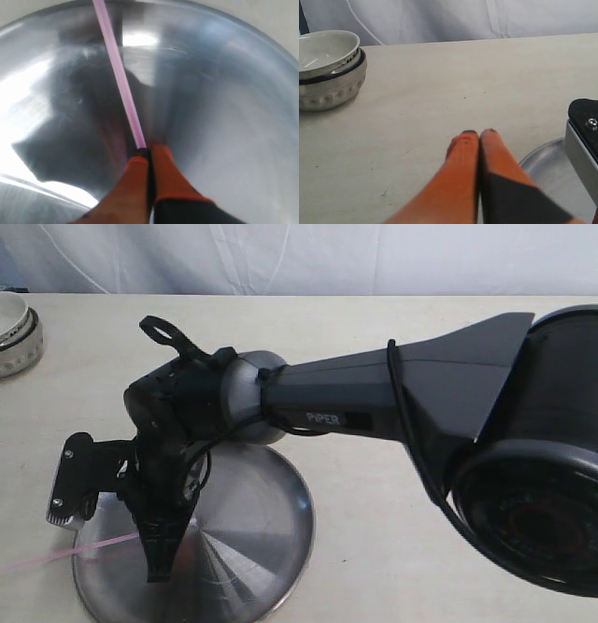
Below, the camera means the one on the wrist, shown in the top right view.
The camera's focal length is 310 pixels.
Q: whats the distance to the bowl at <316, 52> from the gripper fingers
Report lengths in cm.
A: From the end effector fingertips to the bowl at <316, 52> it is 44.8 cm.
